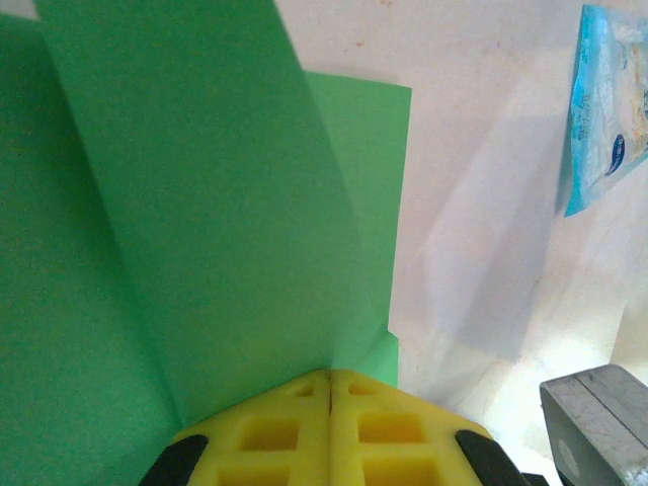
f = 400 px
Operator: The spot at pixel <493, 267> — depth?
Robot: It's roughly 15.5cm from the lens.
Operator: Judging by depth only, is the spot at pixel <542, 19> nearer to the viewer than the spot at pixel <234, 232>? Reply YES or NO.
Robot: NO.
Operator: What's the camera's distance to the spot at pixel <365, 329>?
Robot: About 9.8cm from the camera.
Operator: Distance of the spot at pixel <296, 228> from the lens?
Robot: Its depth is about 7.7cm.
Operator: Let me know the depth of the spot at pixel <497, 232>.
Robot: Close to 15.1cm.
